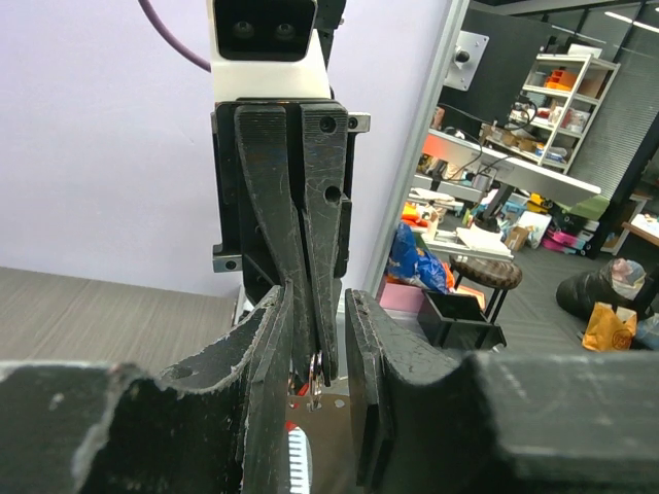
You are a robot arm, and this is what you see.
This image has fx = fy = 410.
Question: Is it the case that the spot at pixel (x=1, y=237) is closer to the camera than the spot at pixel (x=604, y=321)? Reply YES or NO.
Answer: YES

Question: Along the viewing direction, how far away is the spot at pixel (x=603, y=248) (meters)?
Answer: 4.39 m

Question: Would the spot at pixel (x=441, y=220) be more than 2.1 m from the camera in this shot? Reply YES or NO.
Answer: NO

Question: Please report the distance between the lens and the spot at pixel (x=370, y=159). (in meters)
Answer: 0.81 m

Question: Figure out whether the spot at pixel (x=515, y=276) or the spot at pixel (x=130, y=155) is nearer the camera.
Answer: the spot at pixel (x=130, y=155)

